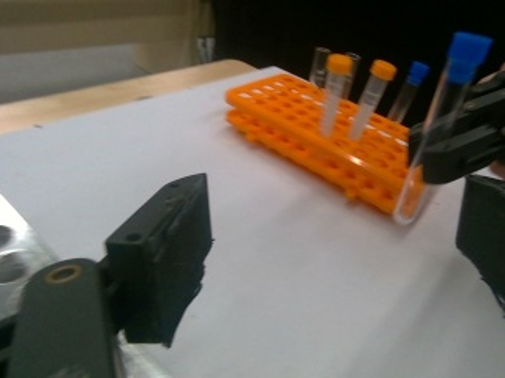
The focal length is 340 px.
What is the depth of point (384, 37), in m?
1.077
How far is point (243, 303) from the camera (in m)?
0.245
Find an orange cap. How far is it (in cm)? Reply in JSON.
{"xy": [382, 68], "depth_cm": 31.7}
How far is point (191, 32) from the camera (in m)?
1.707
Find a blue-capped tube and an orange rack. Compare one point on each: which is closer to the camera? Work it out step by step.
Blue-capped tube: pixel (471, 44), depth ≈ 15.6 cm
Orange rack: pixel (275, 114), depth ≈ 37.9 cm
Compare the depths: 15.6 < 37.9
Answer: blue-capped tube
